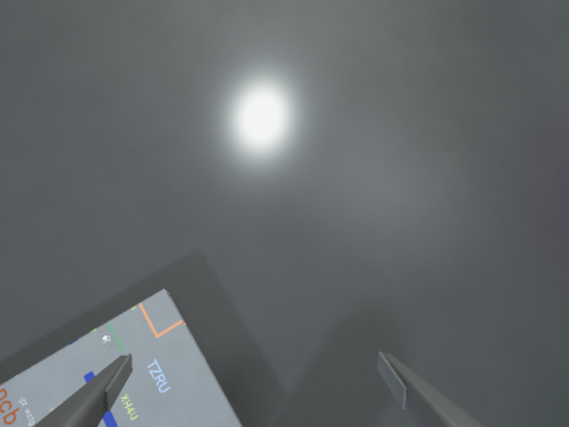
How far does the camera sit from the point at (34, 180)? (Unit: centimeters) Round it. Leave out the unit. 37
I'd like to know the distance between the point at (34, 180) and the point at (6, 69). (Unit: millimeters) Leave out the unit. 157
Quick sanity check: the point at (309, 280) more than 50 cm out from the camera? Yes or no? No.
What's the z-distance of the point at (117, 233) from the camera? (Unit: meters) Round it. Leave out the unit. 0.36
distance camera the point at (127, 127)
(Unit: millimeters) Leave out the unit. 405
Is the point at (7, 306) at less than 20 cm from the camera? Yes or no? No.
